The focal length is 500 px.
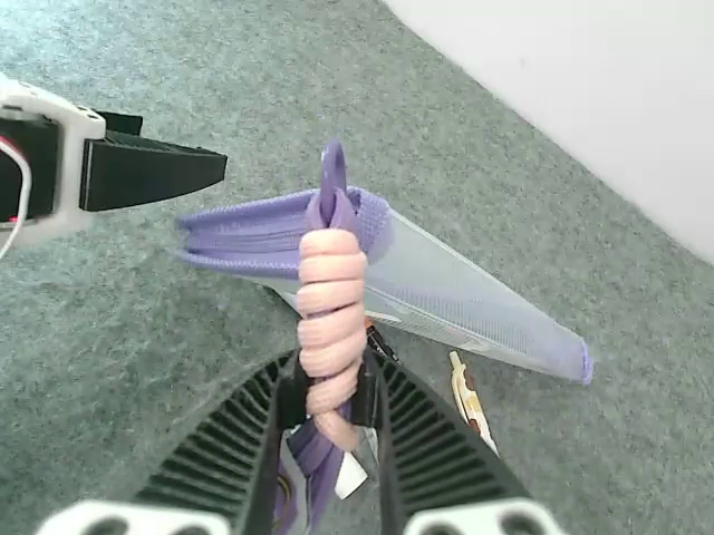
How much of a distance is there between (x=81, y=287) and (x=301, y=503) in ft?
0.802

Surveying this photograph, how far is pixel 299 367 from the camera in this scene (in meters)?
0.117

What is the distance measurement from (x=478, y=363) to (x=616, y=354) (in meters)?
0.116

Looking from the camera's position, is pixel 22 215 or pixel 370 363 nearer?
pixel 370 363

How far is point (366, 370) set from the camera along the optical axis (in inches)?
4.67

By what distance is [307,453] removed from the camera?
0.124 m

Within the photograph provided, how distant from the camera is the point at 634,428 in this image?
1.165 feet

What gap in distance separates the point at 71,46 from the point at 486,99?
355mm

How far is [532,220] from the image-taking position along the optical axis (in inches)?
16.72

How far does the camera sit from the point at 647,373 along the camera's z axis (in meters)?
0.379

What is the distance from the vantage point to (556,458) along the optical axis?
13.01 inches

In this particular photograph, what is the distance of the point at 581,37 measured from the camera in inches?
16.40

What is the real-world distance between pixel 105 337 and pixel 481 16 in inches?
15.95

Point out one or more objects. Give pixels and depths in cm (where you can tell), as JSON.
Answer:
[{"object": "pink coil", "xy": [331, 292], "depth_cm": 12.0}, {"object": "pouch", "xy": [446, 292]}, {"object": "yellowish pen", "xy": [471, 405], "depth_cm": 32.5}]

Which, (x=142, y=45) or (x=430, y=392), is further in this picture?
(x=142, y=45)

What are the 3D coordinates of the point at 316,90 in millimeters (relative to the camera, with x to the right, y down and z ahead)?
(-44, -152, 430)

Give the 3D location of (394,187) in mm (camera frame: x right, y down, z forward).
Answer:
(21, -65, 403)

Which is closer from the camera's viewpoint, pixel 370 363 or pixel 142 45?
pixel 370 363
